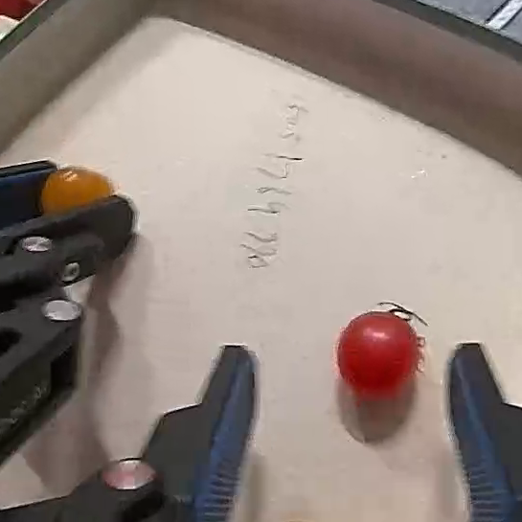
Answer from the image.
[request] If someone pokes the left side of the small orange fruit at (73, 185) from the camera's perspective, does it slide closer or farther with respect to the red tomato at (375, 349)?
Options: closer | farther
[reply] closer
[request] A person faces the camera. To push the small orange fruit at (73, 185) toward the red tomato at (375, 349), which way should they slide it, their right or left?
Options: left | right
[reply] left
